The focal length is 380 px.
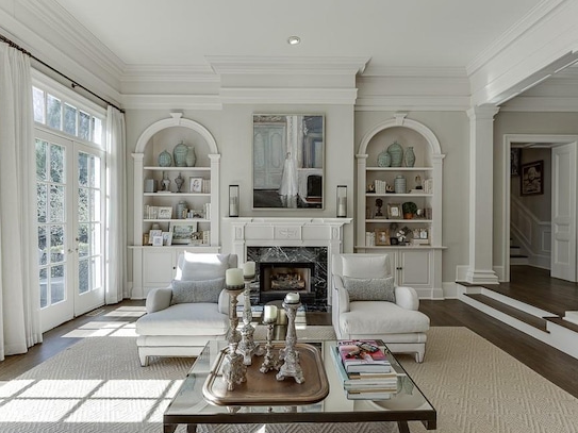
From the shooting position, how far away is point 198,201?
6.09m

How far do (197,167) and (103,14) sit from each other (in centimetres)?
236

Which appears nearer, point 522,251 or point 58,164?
point 58,164

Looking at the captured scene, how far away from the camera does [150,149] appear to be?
19.8ft

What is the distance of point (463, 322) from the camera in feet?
15.0

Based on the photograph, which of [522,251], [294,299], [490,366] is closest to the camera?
[294,299]

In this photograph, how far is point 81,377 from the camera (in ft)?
9.81

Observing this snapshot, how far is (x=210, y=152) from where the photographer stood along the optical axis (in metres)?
5.97

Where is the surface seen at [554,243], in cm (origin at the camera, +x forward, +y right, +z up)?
(640, 447, -45)

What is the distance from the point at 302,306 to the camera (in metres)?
5.34

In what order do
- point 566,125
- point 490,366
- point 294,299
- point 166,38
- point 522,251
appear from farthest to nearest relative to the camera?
point 522,251
point 566,125
point 166,38
point 490,366
point 294,299

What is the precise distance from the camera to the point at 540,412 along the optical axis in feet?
8.20

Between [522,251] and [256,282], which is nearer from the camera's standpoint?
[256,282]

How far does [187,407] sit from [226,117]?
14.4ft

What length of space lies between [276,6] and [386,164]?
9.47 feet

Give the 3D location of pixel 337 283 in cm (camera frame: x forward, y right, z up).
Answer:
(374, 48, -66)

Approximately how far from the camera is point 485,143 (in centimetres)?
566

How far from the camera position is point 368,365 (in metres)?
2.21

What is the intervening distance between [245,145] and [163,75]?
1.67 metres

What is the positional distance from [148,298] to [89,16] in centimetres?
321

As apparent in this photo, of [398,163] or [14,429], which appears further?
[398,163]

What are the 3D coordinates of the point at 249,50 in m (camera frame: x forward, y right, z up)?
(5.09, -0.53, 2.23)

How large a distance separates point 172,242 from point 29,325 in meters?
2.46
